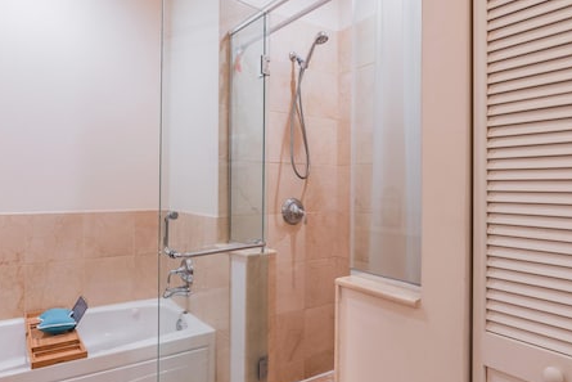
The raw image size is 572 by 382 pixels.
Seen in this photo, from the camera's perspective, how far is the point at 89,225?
236 cm

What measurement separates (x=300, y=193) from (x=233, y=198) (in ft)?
1.90

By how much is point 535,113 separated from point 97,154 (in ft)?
7.86

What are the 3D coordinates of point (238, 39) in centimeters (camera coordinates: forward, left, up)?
(195, 26, 79)

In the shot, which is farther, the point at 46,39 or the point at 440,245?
the point at 46,39

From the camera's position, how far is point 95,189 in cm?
240

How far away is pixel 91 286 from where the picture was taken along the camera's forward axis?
2364mm

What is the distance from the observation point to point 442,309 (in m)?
1.01

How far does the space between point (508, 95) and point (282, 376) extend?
198cm

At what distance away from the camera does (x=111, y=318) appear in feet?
7.82

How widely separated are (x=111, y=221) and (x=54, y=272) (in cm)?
47

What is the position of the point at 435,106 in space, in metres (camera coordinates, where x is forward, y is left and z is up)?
(1.05, -0.40, 0.23)

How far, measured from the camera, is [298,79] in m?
2.33

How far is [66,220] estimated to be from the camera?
227 centimetres

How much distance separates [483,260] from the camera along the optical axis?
95cm

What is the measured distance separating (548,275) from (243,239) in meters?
1.33

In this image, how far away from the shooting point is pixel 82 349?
1770 mm

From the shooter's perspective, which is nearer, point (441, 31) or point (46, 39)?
point (441, 31)

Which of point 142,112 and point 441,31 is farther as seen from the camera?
point 142,112

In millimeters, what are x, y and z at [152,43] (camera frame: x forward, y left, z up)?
(2654, 977, 1066)

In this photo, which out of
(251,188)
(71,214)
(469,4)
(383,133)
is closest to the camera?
(469,4)

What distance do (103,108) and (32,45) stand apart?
0.52 meters

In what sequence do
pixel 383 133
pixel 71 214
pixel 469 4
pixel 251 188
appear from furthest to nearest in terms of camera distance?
1. pixel 71 214
2. pixel 251 188
3. pixel 383 133
4. pixel 469 4
